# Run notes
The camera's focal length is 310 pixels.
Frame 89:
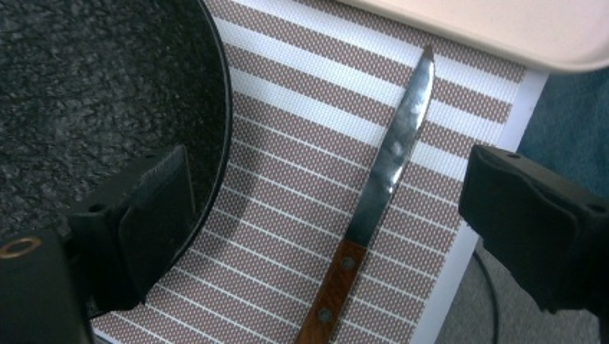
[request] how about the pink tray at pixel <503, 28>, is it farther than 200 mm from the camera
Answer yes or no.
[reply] No
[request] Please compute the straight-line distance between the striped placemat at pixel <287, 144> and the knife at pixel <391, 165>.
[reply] About 54 mm
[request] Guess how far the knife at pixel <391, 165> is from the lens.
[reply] About 151 mm
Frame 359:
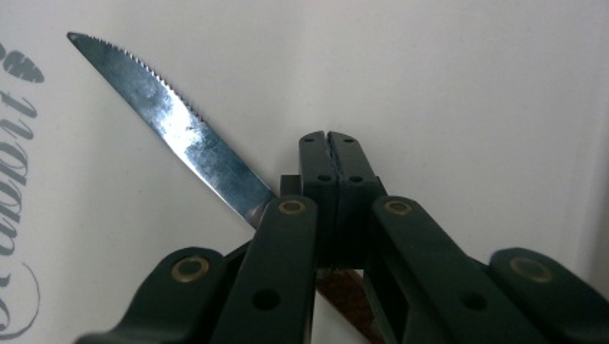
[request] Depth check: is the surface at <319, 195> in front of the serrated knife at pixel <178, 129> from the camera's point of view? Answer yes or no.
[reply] Yes
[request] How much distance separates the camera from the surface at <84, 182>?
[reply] About 108 mm
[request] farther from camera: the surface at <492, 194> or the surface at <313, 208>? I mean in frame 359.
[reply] The surface at <492, 194>
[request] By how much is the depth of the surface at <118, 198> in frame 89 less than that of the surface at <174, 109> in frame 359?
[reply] 44 mm
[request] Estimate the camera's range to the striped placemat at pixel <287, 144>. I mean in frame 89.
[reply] About 164 mm
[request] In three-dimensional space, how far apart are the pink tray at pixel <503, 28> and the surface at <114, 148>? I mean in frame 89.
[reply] About 209 mm
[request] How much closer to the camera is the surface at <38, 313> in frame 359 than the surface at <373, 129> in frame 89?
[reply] 51 mm
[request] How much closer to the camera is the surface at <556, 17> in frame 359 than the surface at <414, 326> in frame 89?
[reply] 49 mm
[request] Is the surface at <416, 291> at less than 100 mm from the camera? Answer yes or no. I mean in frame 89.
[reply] No
